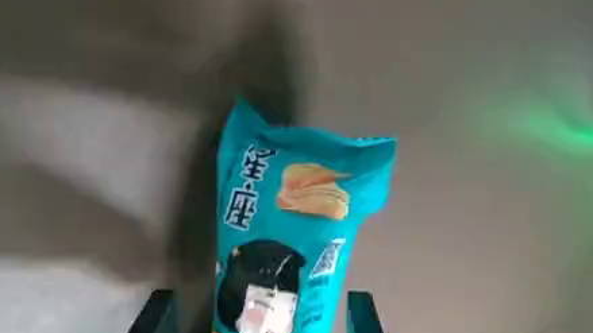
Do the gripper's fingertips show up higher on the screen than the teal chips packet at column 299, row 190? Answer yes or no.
No
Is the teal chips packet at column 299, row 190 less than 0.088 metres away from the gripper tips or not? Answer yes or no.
Yes
